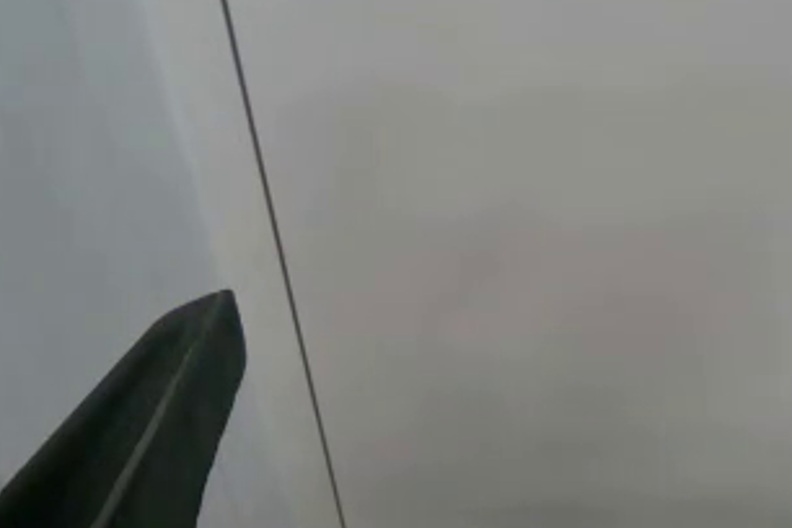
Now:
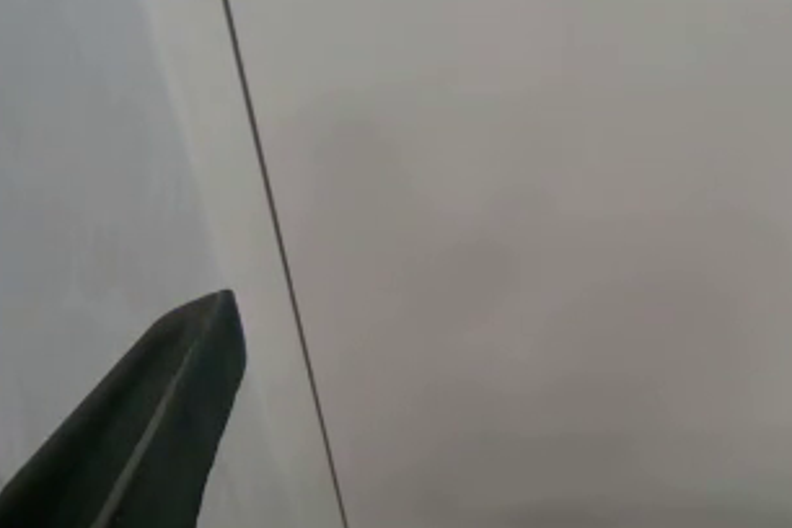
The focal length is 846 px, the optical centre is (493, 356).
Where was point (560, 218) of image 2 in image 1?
[551, 339]
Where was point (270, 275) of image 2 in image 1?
[293, 384]
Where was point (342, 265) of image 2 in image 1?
[357, 376]
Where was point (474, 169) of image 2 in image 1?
[475, 301]
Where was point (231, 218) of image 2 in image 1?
[260, 340]
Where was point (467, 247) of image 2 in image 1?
[468, 362]
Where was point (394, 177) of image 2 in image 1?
[404, 308]
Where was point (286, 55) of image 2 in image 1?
[311, 216]
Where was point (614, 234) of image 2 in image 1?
[600, 351]
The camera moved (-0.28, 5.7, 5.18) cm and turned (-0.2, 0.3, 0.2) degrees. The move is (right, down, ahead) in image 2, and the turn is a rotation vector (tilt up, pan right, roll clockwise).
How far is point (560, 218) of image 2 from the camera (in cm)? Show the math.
Same point in image 1: (551, 339)
Lens distortion: small
With the camera's turn undone = (551, 339) rotated by (0.2, -0.3, -0.2) degrees = (546, 336)
Disparity in y = 336 − 218 = 118 px
Pixels from centre = 336 − 356 = -20 px
Depth = (focal length × move down − pixels from centre × move ahead) / disparity = (846 × 5.7 − (-20) × 5.18) / 118 = (4822.2 − (-103.6)) / 118 = 4925.8 / 118 = 41.7 cm
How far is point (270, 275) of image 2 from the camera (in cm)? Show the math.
Same point in image 1: (293, 384)
Lens distortion: small
With the camera's turn undone = (293, 384) rotated by (0.2, -0.3, -0.2) degrees = (288, 382)
Disparity in y = 382 − 275 = 107 px
Pixels from centre = 382 − 356 = 26 px
Depth = (focal length × move down − pixels from centre × move ahead) / disparity = (846 × 5.7 − 26 × 5.18) / 107 = (4822.2 − 134.68) / 107 = 4687.52 / 107 = 43.8 cm
